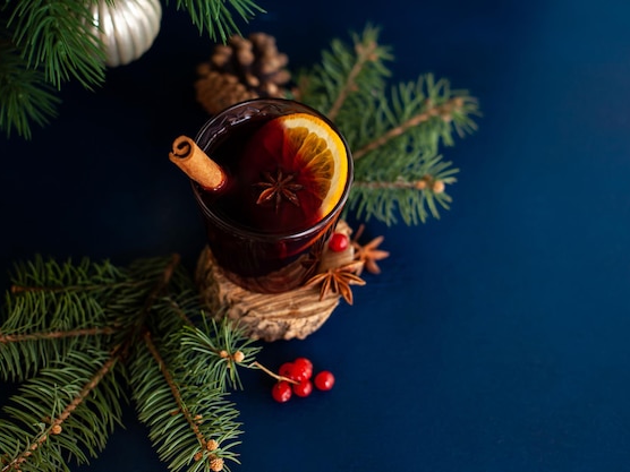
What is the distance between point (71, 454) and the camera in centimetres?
59

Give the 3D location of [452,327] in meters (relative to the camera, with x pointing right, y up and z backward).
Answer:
(0.12, -0.08, -0.67)

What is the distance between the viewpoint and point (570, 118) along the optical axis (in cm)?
77

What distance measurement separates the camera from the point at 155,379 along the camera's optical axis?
57 centimetres

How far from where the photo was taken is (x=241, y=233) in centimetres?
51

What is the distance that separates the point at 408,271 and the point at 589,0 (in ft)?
1.28

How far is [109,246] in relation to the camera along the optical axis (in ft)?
2.22

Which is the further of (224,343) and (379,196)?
(379,196)

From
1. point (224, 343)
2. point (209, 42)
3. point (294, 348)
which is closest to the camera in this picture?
point (224, 343)

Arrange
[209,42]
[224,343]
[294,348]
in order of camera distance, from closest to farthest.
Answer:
[224,343] → [294,348] → [209,42]

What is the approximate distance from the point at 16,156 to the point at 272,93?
0.24 meters

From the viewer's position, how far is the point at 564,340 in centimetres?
67

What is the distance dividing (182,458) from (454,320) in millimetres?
271

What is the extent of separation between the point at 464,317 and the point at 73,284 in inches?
13.2

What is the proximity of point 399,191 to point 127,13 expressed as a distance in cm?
27

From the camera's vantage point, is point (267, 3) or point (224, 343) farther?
point (267, 3)

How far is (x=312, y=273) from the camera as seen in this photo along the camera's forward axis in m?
0.60

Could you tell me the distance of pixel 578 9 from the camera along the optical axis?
0.83m

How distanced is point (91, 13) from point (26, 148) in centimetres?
21

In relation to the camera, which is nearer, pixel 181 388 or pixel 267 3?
pixel 181 388

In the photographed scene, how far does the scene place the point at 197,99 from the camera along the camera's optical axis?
0.74m

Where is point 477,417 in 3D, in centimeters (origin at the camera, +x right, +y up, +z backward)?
(14, -15, -63)

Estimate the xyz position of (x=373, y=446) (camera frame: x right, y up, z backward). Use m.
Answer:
(0.05, -0.17, -0.62)
